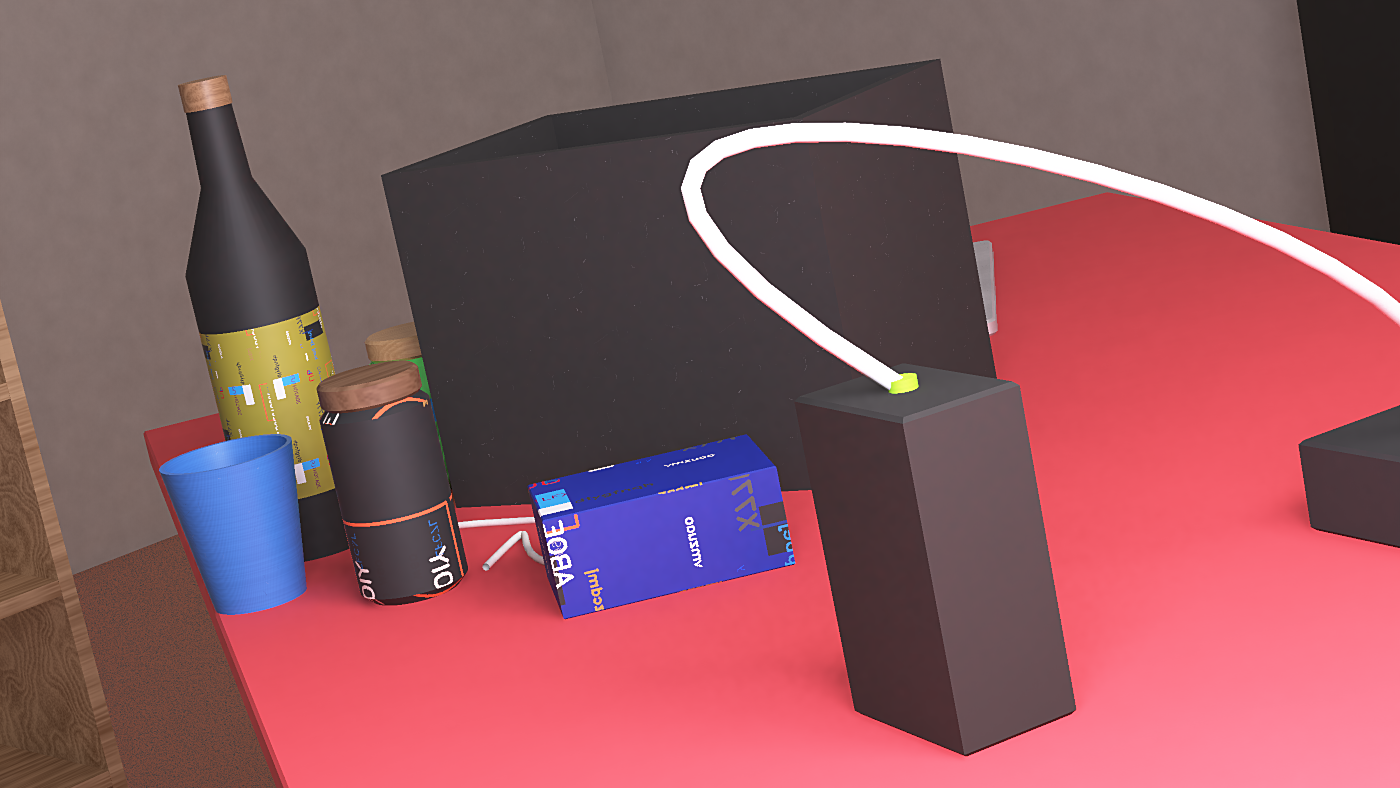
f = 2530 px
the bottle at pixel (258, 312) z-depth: 1.54m
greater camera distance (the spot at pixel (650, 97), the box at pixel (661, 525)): The spot at pixel (650, 97)
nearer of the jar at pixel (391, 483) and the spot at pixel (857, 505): The spot at pixel (857, 505)
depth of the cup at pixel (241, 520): 1.46m
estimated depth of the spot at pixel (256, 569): 1.47m
